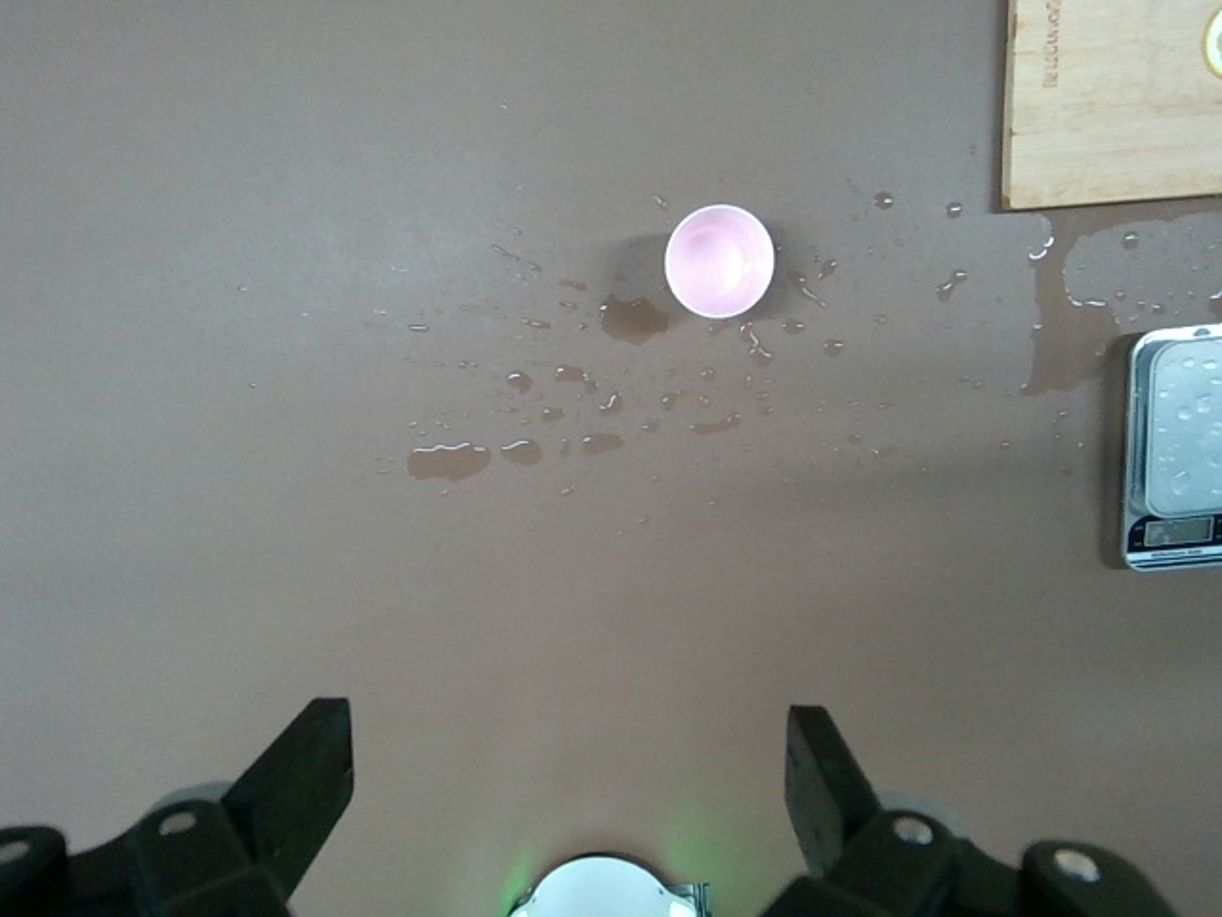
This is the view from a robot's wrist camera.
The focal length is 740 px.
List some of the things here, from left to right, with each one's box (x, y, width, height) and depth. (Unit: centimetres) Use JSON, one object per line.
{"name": "pink cup", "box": [664, 204, 111, 115], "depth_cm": 58.5}
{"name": "wooden cutting board", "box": [1002, 0, 220, 208], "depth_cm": 54.9}
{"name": "digital kitchen scale", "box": [1121, 325, 101, 246], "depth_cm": 58.6}

